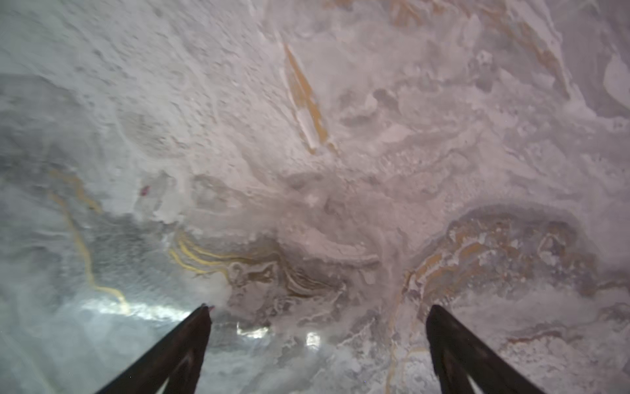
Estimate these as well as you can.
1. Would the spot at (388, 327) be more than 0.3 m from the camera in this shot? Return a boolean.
False
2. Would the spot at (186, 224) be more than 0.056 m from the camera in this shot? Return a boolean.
True
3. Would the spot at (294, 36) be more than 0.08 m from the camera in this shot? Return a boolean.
True
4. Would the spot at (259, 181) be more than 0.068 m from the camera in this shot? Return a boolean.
True
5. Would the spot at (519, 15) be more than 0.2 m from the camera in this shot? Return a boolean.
False
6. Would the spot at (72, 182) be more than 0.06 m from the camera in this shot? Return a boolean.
True
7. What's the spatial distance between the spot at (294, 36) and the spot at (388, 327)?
I get 0.150 m.
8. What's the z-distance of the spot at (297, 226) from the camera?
Maybe 0.113 m.
